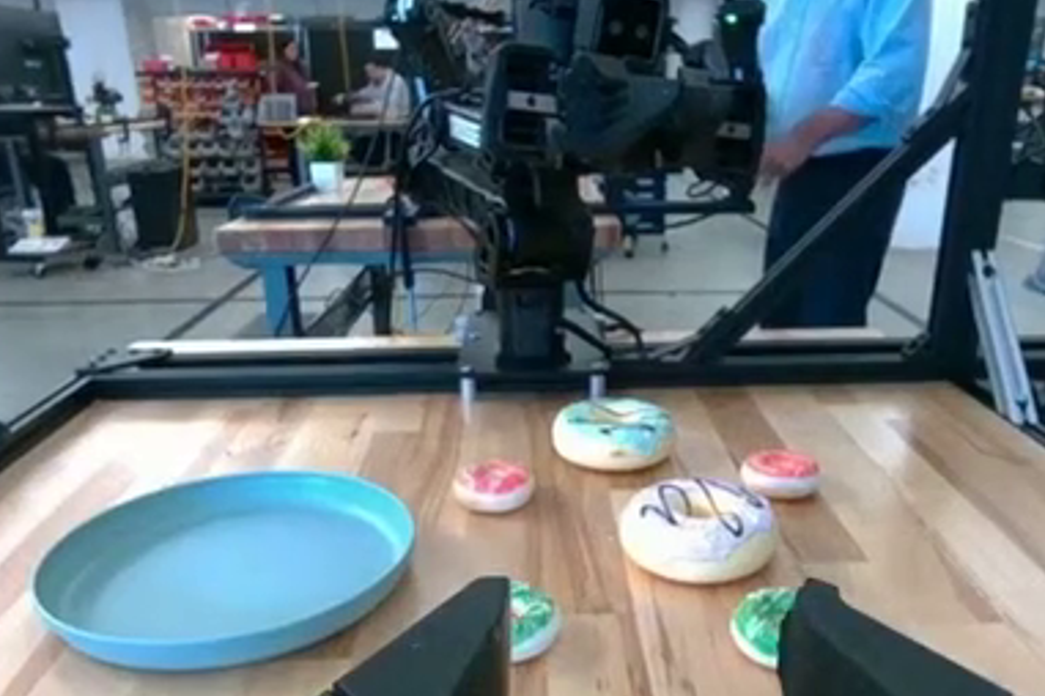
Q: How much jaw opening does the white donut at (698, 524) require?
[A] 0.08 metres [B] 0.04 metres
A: [A]
